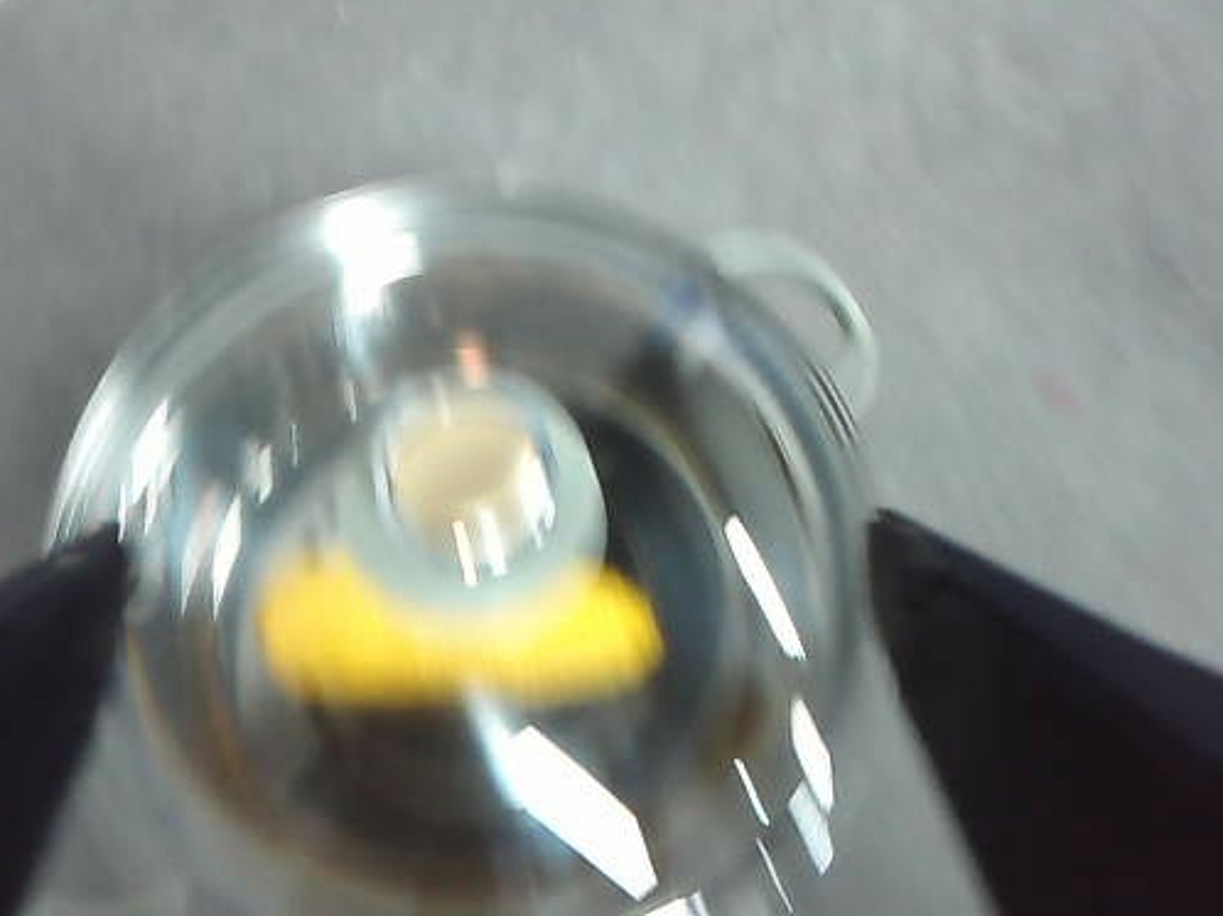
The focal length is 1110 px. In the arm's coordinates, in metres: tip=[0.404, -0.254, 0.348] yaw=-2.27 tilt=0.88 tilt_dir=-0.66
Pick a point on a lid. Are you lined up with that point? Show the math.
Lid: at (477, 487)
Spot straight below the gripper: (536, 826)
Gap right in the image ≈ -0.013 m
Gap up in the image ≈ 0.068 m
Image right, in the arm's axes = (cos(yaw), sin(yaw)) = (cos(-2.27), sin(-2.27)) = (-0.644, -0.765)
Image up, in the arm's axes = (-sin(yaw), cos(yaw)) = (0.765, -0.644)
Move = gap right × image right + gap up × image up = -0.013 × (-0.644, -0.765) + 0.068 × (0.765, -0.644) = (0.060, -0.034) m
Target = tip + move = (0.404, -0.254) + (0.060, -0.034) = (0.464, -0.288) m
Distance to move = √(0.060² + (-0.034)²) = 0.069 m
Lined up (within 0.02 m)? 0.069 ≥ 0.02, so no
